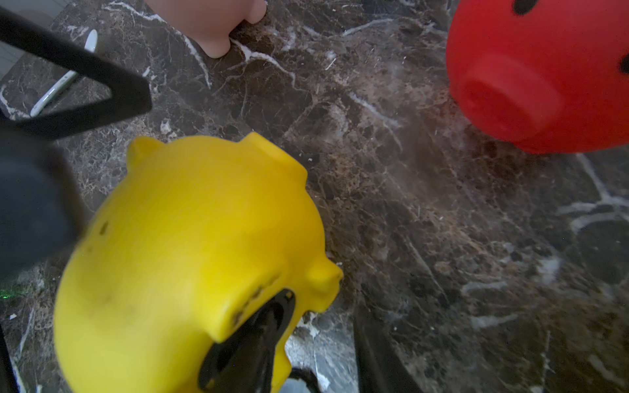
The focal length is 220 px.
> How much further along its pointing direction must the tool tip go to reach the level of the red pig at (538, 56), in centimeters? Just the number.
2.9
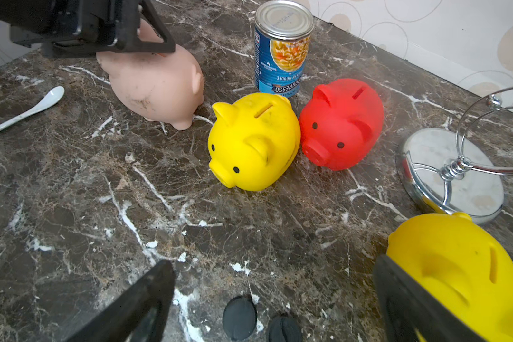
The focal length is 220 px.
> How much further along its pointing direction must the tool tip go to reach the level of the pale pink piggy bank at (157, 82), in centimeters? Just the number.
20.7
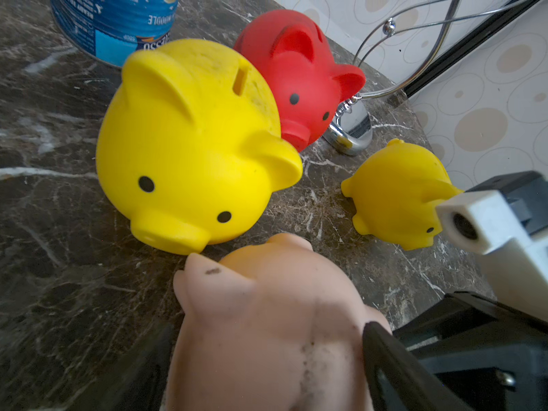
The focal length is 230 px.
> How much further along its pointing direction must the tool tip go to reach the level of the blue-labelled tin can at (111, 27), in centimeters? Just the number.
14.0
